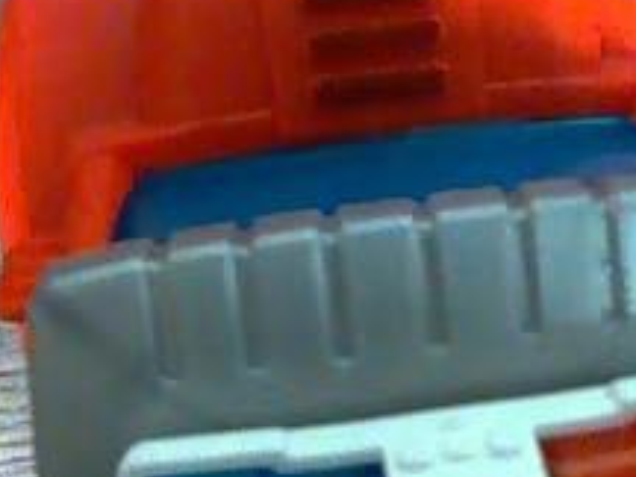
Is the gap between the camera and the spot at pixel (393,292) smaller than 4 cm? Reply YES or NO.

NO

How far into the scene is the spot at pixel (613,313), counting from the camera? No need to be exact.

6 cm

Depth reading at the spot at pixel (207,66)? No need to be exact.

7 cm

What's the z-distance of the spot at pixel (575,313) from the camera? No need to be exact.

6 cm

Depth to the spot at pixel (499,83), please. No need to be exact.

7 cm

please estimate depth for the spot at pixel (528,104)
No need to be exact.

7 cm

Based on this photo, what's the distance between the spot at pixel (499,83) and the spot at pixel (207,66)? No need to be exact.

2 cm

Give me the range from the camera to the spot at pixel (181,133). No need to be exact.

7 cm

